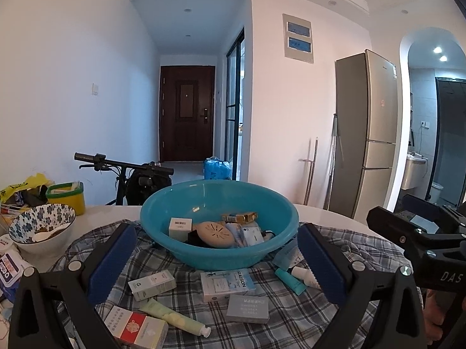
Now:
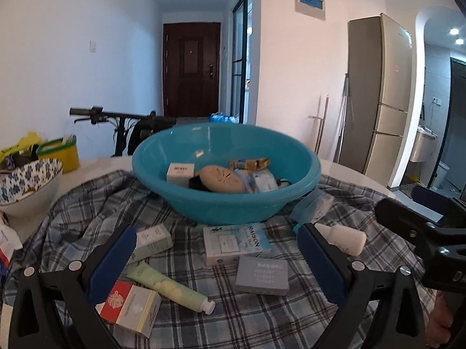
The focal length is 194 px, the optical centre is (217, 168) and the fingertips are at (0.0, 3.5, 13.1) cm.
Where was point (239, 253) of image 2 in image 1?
[229, 292]
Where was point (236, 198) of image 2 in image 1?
[227, 251]
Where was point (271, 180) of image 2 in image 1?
[257, 233]
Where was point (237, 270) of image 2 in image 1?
[228, 305]
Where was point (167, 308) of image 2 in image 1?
[173, 333]
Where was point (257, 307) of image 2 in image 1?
[244, 332]
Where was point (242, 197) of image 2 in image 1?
[232, 250]
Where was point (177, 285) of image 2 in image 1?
[181, 316]
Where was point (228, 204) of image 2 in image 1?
[219, 257]
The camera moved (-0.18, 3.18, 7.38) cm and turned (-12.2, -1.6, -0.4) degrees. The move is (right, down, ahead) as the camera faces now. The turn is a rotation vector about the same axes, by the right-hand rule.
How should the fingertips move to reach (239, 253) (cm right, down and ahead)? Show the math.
In image 1: (229, 292)
Lens distortion: too large to triangulate
Depth by eye ≈ 23.2 cm
Right of the camera ≈ 2.8 cm
Down from the camera ≈ 11.0 cm
Offset = (right, down, depth) - fingertips = (2.8, 11.0, 23.2) - (0.0, 3.5, 13.1) = (2.8, 7.5, 10.1) cm
Would closing now pinch that exact spot? no
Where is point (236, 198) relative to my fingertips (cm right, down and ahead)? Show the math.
In image 1: (227, 251)
Lens distortion: small
Without the rotation = (227, 251) rotated by (12.2, 1.6, 0.4) degrees = (231, 206)
Parallax in y = 206 - 198 = 8 px, too small to triangulate
Depth by eye ≈ 21.7 cm
Right of the camera = (x - centre x) · depth / focal length = (236 - 217) · 21.7 / 194 = 2.1 cm
Down from the camera = (y - centre y) · depth / focal length = (198 - 168) · 21.7 / 194 = 3.4 cm
Offset = (right, down, depth) - fingertips = (2.1, 3.4, 21.7) - (0.0, 3.5, 13.1) = (2.1, -0.1, 8.6) cm
Would closing now pinch that exact spot? no
